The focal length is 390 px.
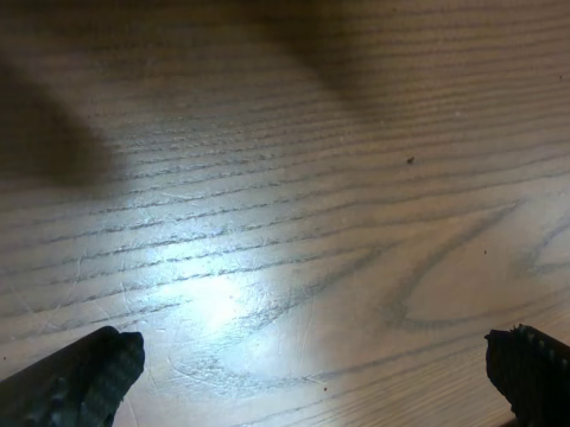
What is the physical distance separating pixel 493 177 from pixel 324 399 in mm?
147

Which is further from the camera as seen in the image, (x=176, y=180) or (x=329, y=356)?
(x=329, y=356)

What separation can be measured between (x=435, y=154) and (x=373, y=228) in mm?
44

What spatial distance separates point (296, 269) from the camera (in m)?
0.169

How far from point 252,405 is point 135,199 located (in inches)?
4.63

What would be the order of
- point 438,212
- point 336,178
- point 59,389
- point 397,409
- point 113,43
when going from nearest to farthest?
1. point 59,389
2. point 113,43
3. point 336,178
4. point 438,212
5. point 397,409

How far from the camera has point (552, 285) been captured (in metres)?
0.241

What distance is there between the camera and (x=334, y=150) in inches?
6.00

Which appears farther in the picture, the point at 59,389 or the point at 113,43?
the point at 113,43

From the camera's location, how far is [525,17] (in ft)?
0.518

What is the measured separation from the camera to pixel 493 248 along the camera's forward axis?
207 mm

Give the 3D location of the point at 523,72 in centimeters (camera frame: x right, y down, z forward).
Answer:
(11.0, -6.5, 16.9)

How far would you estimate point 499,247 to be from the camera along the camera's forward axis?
20.8cm

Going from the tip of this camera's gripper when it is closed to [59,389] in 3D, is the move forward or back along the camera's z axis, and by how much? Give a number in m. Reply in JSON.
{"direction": "back", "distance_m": 0.020}

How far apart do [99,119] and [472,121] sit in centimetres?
15.0

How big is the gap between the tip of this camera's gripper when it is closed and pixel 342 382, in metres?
0.128

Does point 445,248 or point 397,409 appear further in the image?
point 397,409

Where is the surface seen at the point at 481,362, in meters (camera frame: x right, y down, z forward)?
(0.131, 0.100, 0.246)

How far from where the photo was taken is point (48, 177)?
12.5cm

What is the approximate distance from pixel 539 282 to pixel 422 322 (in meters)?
0.093

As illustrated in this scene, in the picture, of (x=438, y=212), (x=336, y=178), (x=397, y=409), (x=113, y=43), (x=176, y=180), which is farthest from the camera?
(x=397, y=409)

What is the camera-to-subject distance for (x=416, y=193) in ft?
0.572

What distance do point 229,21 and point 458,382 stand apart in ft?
0.819

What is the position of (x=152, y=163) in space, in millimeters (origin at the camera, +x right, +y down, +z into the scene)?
(-44, -17, 133)

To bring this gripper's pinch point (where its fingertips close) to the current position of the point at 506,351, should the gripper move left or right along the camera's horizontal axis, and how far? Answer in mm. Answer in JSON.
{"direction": "right", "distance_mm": 48}

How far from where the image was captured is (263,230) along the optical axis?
0.156 metres

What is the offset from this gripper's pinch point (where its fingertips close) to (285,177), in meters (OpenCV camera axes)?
(-0.007, -0.048, 0.056)
